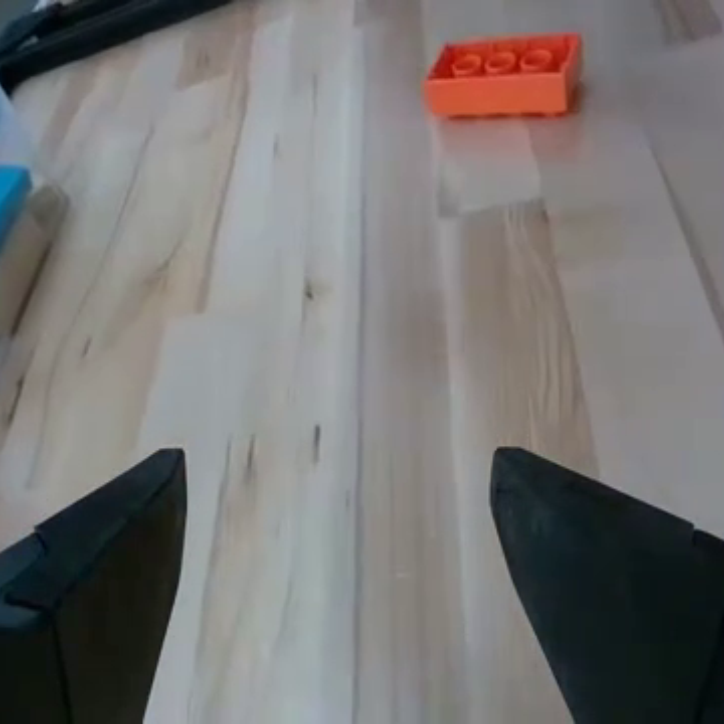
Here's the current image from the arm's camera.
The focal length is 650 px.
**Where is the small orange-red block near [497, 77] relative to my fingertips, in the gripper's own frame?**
9.0 centimetres right, then 7.9 centimetres up, then 22.8 centimetres forward

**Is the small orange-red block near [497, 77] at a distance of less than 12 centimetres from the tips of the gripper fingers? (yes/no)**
no

